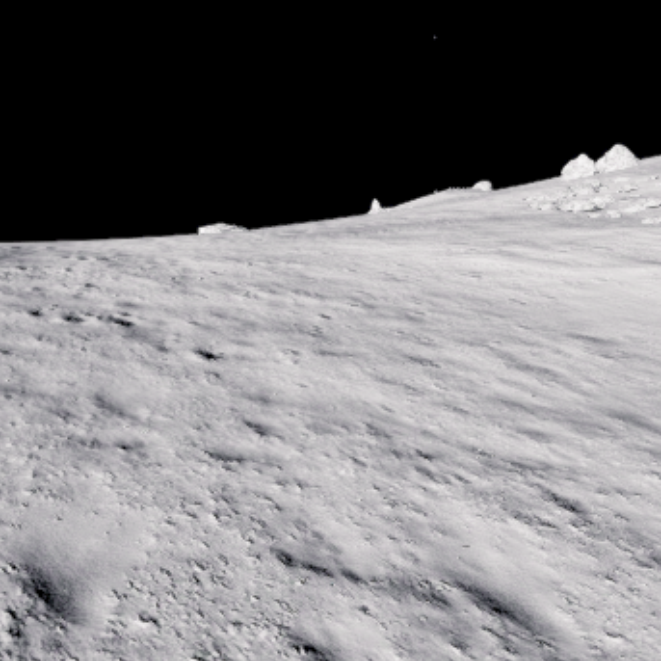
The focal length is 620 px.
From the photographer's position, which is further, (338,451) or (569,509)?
(338,451)

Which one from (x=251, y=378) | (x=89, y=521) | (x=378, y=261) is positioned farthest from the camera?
(x=378, y=261)

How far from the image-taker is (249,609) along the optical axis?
17.8 feet

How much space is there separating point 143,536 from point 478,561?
3466mm

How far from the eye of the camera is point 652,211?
98.4 feet

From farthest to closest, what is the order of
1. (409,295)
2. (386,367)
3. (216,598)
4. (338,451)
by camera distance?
(409,295)
(386,367)
(338,451)
(216,598)

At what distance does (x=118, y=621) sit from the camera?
197 inches

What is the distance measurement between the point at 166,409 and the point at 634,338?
1094 centimetres

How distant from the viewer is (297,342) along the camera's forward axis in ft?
43.9

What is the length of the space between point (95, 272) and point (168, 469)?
48.2ft

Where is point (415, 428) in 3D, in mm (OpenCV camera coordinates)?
(1220, 1498, 9735)

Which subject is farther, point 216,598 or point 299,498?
point 299,498

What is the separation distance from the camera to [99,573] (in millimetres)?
5511

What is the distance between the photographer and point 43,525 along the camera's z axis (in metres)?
6.04

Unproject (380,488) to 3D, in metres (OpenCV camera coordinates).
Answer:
(0.56, 1.95, 7.83)

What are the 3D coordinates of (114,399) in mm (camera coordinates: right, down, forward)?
(-3445, 1108, 9400)

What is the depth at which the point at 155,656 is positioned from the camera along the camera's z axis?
473 cm

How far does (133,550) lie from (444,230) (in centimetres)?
2649

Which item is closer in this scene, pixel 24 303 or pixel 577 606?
pixel 577 606

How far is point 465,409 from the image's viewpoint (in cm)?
1065

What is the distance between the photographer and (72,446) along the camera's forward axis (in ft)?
25.4

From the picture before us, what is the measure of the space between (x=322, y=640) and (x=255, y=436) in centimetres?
380

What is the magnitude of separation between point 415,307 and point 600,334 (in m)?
4.34
